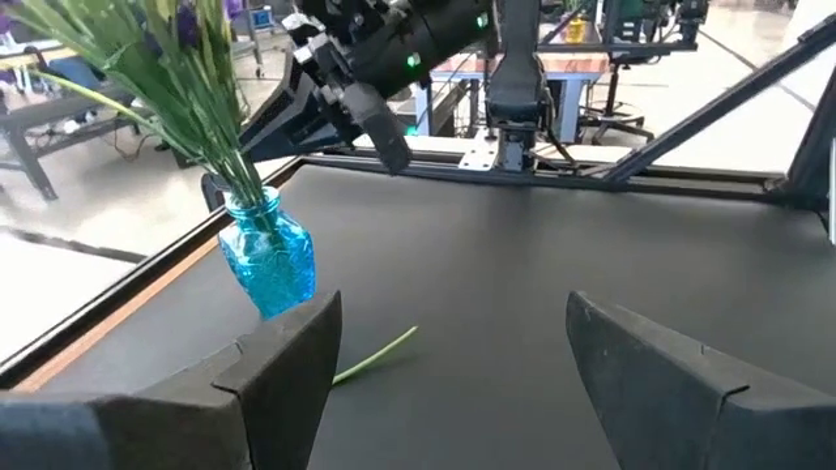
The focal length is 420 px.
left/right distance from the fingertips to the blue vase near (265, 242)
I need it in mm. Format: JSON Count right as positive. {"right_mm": -150}
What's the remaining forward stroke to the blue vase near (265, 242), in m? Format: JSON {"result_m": 0.26}
